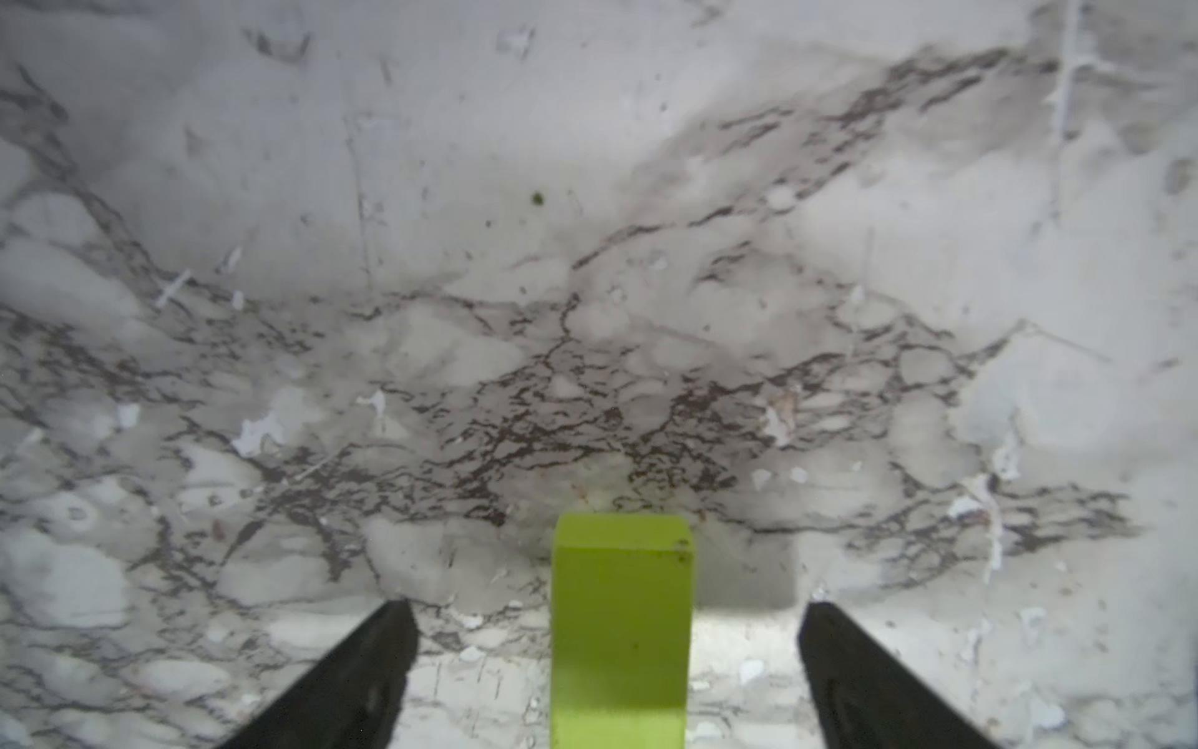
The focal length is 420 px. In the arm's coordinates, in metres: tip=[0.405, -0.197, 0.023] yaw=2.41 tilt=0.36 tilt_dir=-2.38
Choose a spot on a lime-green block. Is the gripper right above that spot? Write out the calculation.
Lime-green block: at (619, 635)
Going straight down, the gripper lands at: (605, 619)
Gap right in the image ~ 0.003 m
Gap up in the image ~ 0.001 m
Image right, in the arm's axes = (cos(yaw), sin(yaw)) = (cos(2.41), sin(2.41)) = (-0.744, 0.668)
Image up, in the arm's axes = (-sin(yaw), cos(yaw)) = (-0.668, -0.744)
Move = gap right * image right + gap up * image up = 0.003 * (-0.744, 0.668) + 0.001 * (-0.668, -0.744) = (-0.003, 0.001) m
Goal = tip + move = (0.405, -0.197) + (-0.003, 0.001) = (0.402, -0.196) m
Distance to move = sqrt((-0.003)**2 + 0.001**2) = 0.003 m
Lined up (within 0.02 m)? 0.003 < 0.02, so yes
